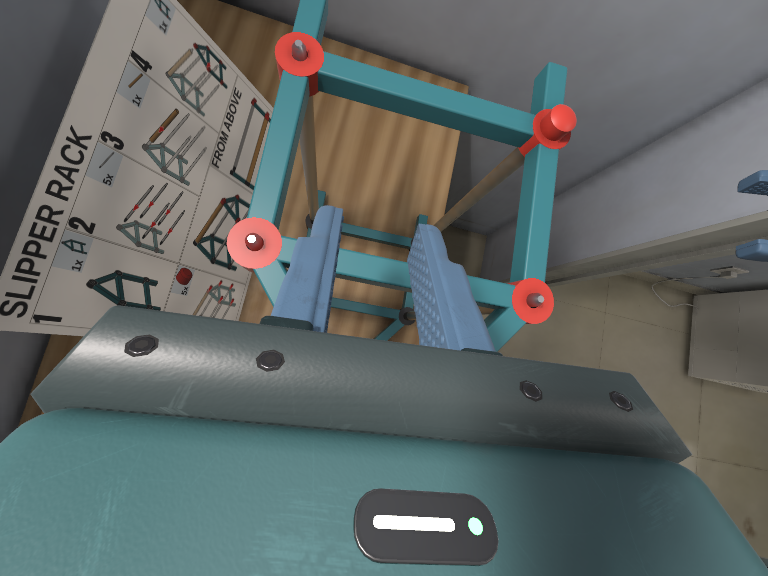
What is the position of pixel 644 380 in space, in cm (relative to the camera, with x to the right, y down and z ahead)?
(129.0, 45.8, 165.6)

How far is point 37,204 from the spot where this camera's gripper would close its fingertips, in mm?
379

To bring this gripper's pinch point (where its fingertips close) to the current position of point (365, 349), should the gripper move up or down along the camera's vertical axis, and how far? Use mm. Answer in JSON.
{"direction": "down", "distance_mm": 36}

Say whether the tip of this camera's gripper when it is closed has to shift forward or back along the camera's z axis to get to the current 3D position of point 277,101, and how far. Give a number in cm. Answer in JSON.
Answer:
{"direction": "forward", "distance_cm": 8.0}

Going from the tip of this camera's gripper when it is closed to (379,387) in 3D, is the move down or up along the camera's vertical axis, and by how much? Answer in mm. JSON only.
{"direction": "down", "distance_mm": 41}

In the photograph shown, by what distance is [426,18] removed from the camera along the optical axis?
0.609 meters

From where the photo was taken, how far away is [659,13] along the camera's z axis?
0.522 meters

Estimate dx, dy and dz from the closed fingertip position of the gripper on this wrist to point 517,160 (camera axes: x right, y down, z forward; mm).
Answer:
(125, -93, 155)

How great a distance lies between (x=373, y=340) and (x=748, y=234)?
2.768 ft

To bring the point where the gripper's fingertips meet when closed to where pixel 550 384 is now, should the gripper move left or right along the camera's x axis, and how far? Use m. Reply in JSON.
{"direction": "right", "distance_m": 0.038}

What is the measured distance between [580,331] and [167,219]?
5.712 feet

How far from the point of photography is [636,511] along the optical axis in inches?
2.01

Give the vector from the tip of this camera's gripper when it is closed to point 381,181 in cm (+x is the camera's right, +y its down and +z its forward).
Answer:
(-0.2, -18.8, 51.4)

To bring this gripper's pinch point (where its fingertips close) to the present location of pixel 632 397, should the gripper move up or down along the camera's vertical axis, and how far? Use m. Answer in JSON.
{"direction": "down", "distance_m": 0.047}

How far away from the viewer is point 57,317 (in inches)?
13.80

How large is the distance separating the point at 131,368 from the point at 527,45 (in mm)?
792

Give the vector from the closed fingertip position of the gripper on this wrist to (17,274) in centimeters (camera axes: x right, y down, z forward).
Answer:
(-34.5, 1.1, 16.7)

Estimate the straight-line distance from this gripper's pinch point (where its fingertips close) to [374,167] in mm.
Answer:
559

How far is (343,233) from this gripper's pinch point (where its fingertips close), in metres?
0.487

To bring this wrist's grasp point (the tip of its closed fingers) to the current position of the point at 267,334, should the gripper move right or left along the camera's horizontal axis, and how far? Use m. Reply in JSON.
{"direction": "left", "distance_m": 0.019}
